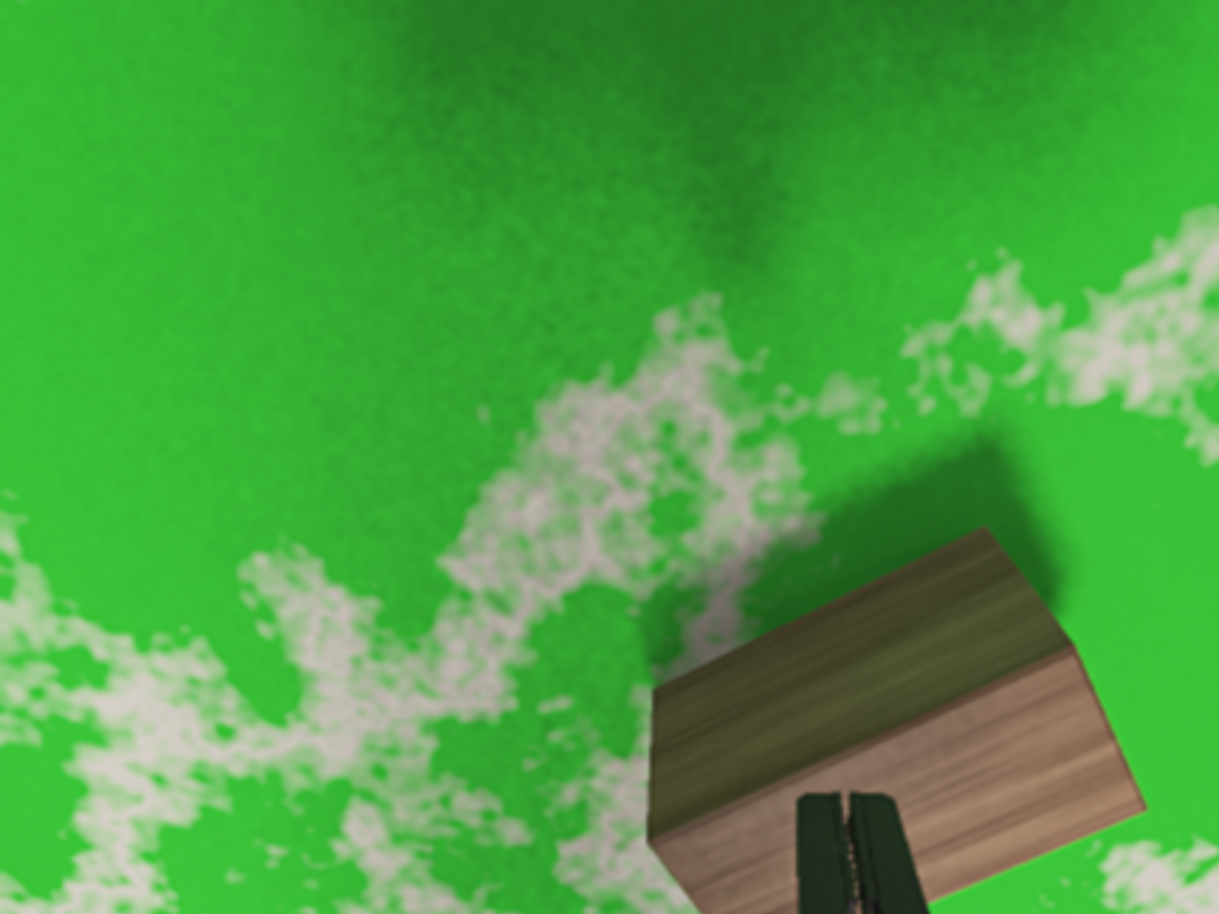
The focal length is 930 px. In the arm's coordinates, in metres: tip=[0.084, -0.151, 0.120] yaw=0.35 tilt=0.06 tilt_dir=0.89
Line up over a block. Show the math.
Block: pixel (893, 715)
Spot straight below the gripper: (768, 498)
Error right in the image ≈ 0.018 m
Error up in the image ≈ -0.021 m
Image right, in the arm's axes = (cos(yaw), sin(yaw)) = (cos(0.35), sin(0.35)) = (0.939, 0.343)
Image up, in the arm's axes = (-sin(yaw), cos(yaw)) = (-0.343, 0.939)
Move = error right × image right + error up × image up = 0.018 × (0.939, 0.343) + (-0.021) × (-0.343, 0.939) = (0.024, -0.014) m
Goal = tip + move = (0.084, -0.151) + (0.024, -0.014) = (0.108, -0.165) m
Length of the move = √(0.024² + (-0.014)²) = 0.028 m
Lined up before moving (within 0.02 m)? 0.028 ≥ 0.02, so no
